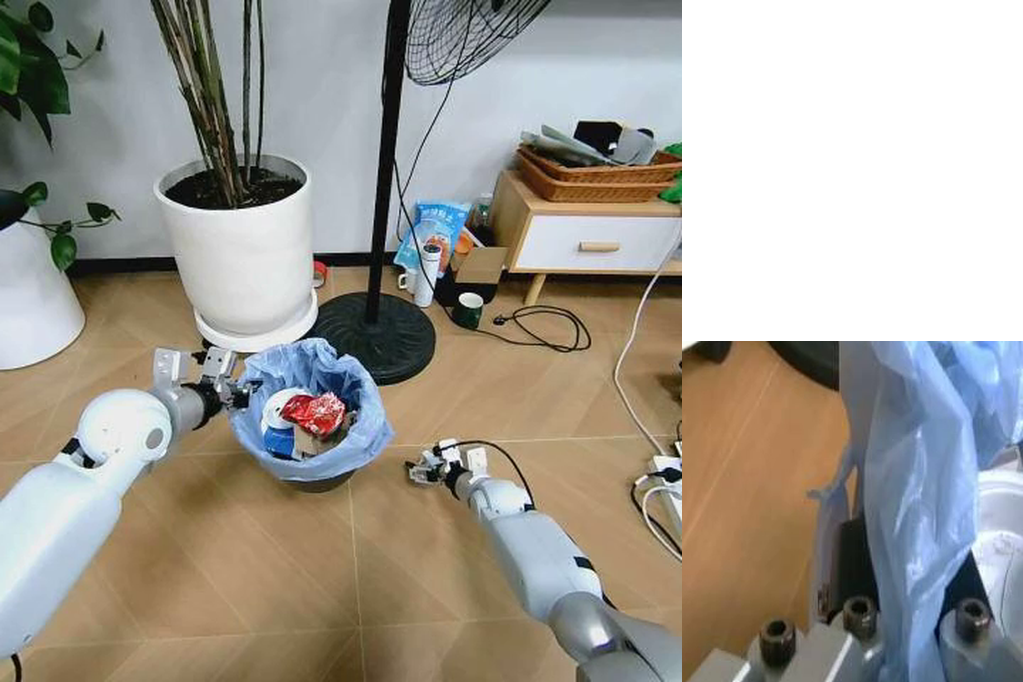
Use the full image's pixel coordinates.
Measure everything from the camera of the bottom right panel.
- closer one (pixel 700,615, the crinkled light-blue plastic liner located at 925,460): crinkled light-blue plastic liner located at 925,460
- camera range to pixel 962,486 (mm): 83
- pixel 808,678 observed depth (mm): 76
